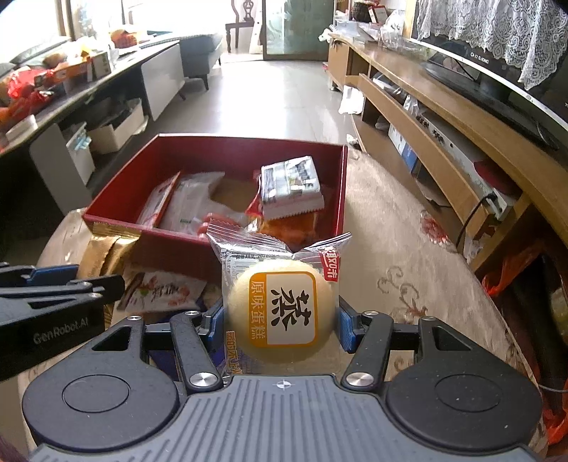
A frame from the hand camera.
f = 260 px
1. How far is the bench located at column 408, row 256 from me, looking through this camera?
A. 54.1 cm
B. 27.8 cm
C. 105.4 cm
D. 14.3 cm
B
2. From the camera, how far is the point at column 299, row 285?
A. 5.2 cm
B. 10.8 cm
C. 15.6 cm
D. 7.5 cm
B
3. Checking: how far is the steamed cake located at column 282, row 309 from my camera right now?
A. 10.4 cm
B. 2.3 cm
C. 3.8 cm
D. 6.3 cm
A
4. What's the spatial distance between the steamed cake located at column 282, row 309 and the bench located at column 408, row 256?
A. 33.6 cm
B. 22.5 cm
B
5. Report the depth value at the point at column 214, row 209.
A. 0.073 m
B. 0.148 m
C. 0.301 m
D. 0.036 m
C
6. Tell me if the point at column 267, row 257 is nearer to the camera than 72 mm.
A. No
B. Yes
A
